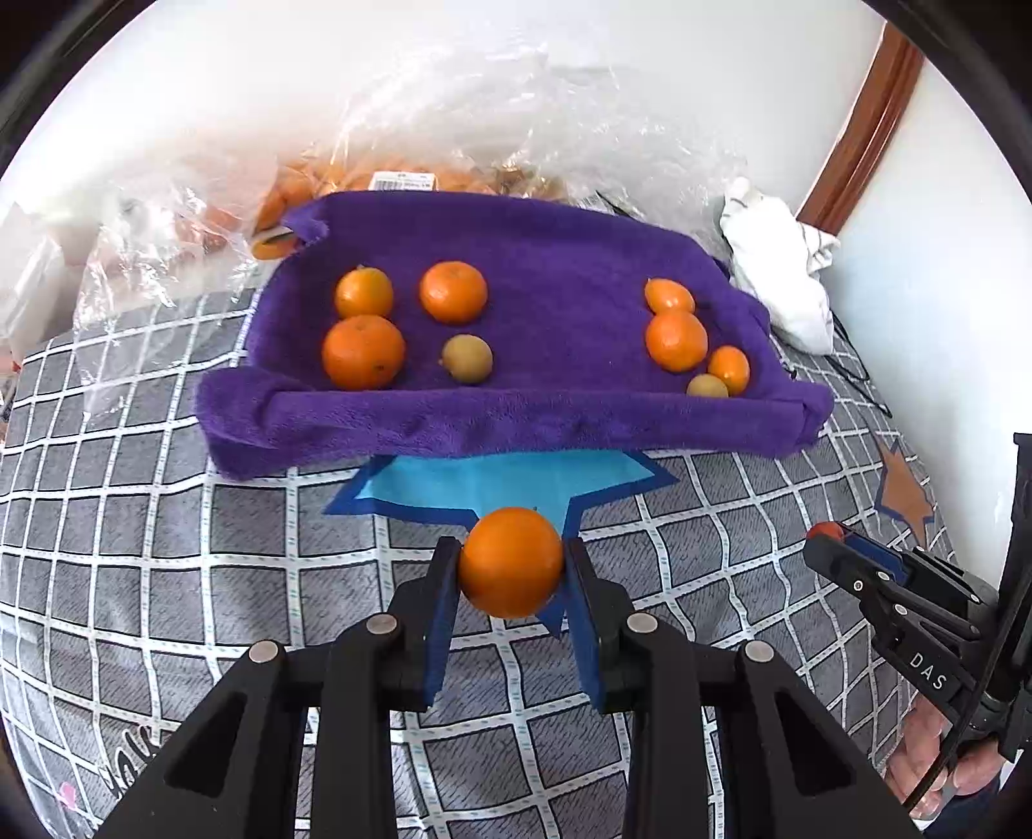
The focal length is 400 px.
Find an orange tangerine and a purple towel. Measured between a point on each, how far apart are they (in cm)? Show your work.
Orange tangerine: pixel (511, 560), depth ≈ 10.1 cm
Purple towel: pixel (549, 414), depth ≈ 17.7 cm
Offset across the image ≈ 4.8 cm
Depth offset = 17.7 − 10.1 = 7.6 cm
Distance = √(offset across the image² + depth offset²) = √(4.8² + 7.6²) = 9.0 cm
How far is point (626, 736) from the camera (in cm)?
13.4
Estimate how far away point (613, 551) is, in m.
0.18
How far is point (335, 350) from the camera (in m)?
0.17
